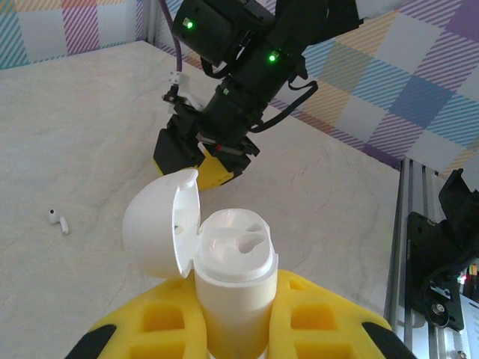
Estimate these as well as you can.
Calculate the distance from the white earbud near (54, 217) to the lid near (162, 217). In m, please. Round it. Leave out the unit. 0.31
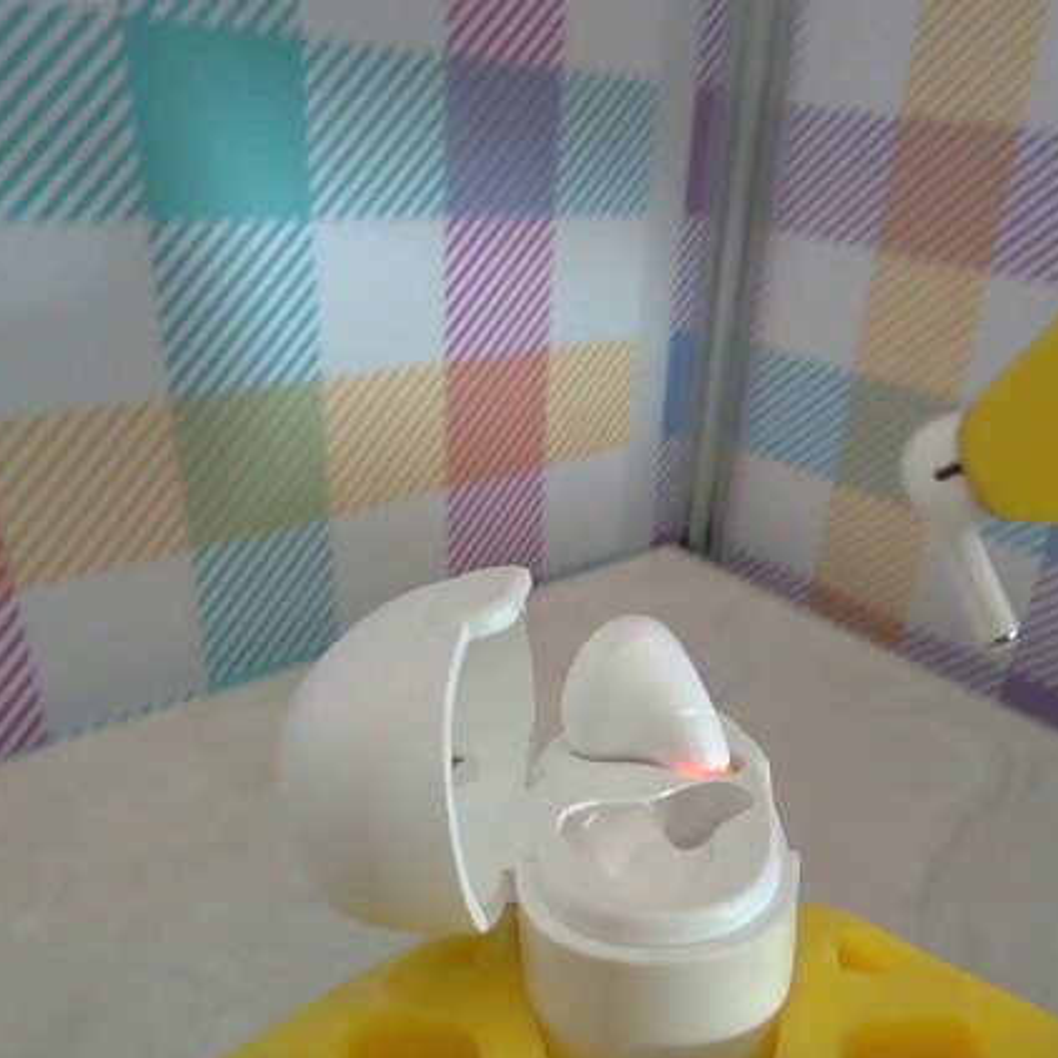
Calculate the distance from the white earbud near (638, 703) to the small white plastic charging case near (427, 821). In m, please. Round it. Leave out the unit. 0.03
